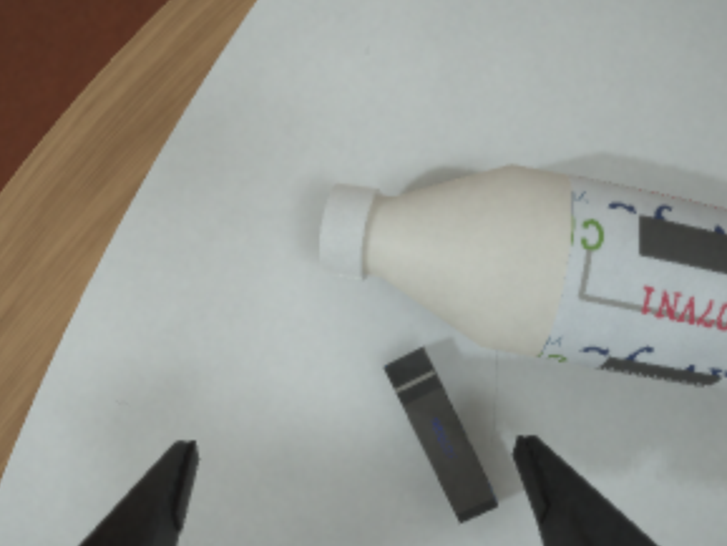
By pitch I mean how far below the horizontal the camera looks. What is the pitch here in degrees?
80
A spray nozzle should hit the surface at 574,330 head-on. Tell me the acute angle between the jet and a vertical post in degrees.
42
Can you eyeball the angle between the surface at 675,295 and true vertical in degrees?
80
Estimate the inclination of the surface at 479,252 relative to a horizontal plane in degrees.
26
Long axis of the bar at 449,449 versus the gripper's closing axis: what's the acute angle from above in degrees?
63
